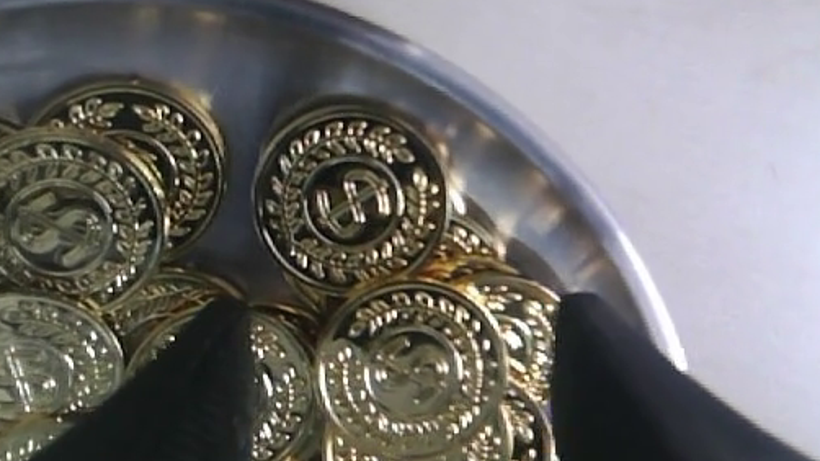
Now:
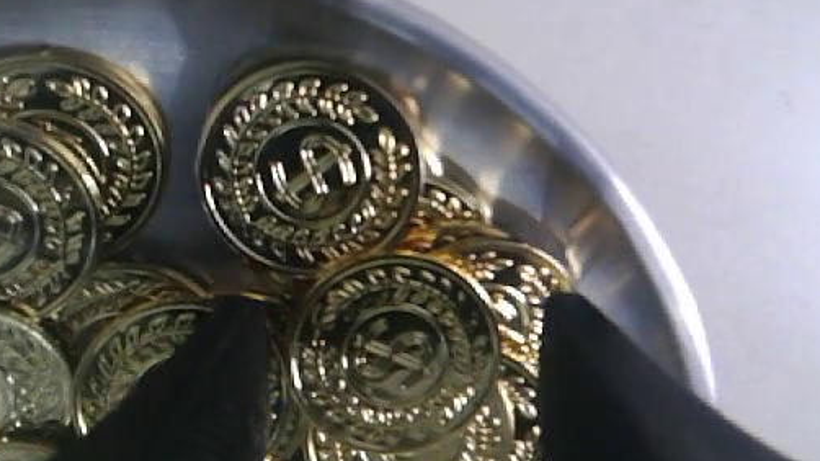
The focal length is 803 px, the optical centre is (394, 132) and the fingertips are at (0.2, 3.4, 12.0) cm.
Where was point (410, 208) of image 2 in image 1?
[435, 241]
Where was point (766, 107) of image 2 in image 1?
[755, 176]
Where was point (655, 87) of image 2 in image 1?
[656, 151]
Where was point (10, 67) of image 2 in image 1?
[104, 92]
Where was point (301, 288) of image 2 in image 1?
[333, 305]
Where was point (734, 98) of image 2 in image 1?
[725, 167]
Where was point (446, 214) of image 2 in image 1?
[466, 249]
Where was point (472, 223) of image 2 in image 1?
[488, 259]
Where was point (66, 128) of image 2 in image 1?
[145, 147]
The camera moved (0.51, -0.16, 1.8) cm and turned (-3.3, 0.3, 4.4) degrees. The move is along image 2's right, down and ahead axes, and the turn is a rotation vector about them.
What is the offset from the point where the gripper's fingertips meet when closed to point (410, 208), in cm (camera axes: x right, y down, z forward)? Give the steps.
Same point in image 1: (435, 241)
Lens distortion: small
Without the rotation = (435, 241) rotated by (3.3, -0.3, -4.4) degrees = (437, 191)
Parallax in x = 437 - 410 = 27 px
Pixels from centre = 437 - 394 = 43 px
Depth = (focal length * move right - pixels from centre * move ahead) / parallax = (803 * 0.51 - 43 * 1.8) / 27 = (409.53 - 77.4) / 27 = 332.13 / 27 = 12.3 cm
Right of the camera = (x - centre x) * depth / focal length = (410 - 394) * 12.3 / 803 = 0.2 cm
Down from the camera = (y - centre y) * depth / focal length = (208 - 132) * 12.3 / 803 = 1.2 cm
Offset = (right, down, depth) - fingertips = (0.2, 1.2, 12.3) - (0.2, 3.4, 12.0) = (0.0, -2.2, 0.3) cm
Would closing now pinch that exact spot? no
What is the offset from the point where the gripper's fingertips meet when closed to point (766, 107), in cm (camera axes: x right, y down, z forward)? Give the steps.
Same point in image 1: (755, 176)
Lens distortion: small
Without the rotation = (755, 176) rotated by (3.3, -0.3, -4.4) degrees = (750, 102)
Parallax in x = 750 - 766 = -16 px
Pixels from centre = 750 - 394 = 356 px
Depth = (focal length * move right - pixels from centre * move ahead) / parallax = (803 * 0.51 - 356 * 1.8) / (-16) = (409.53 - 640.8) / (-16) = -231.27 / (-16) = 14.5 cm
Right of the camera = (x - centre x) * depth / focal length = (766 - 394) * 14.5 / 803 = 6.7 cm
Down from the camera = (y - centre y) * depth / focal length = (107 - 132) * 14.5 / 803 = -0.5 cm
Offset = (right, down, depth) - fingertips = (6.7, -0.5, 14.5) - (0.2, 3.4, 12.0) = (6.5, -3.9, 2.5) cm
Would closing now pinch that exact spot? no
